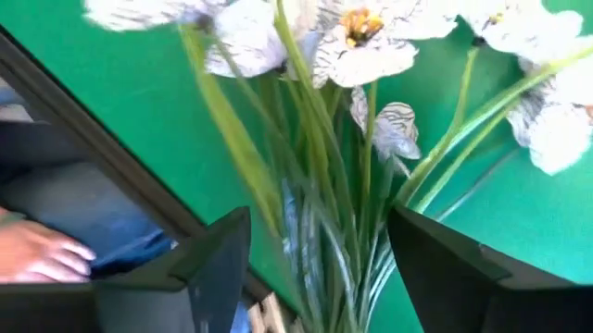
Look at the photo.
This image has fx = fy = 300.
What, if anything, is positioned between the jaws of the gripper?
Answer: A bunch of green stems is positioned between the jaws of the gripper.
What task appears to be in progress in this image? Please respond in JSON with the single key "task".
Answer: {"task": "handling or arranging a bunch of flowers"}
Compare the depth of pixel x=459, y=302 and pixel x=342, y=116; which is closer to the camera?
Answer: Going with pixel x=459, y=302.
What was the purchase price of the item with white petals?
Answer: Cannot be determined from the photo.
Looking at this photo, what's the depth of the green stems at x=323, y=185?
Answer: Somewhere near 11.1 centimetres.
How far is pixel x=517, y=14 from the green stems at x=323, y=185?
Answer: That's roughly 8.0 centimetres.
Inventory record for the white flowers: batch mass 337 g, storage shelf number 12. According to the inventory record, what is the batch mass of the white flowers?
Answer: The recorded batch mass of the white flowers is 337 g.
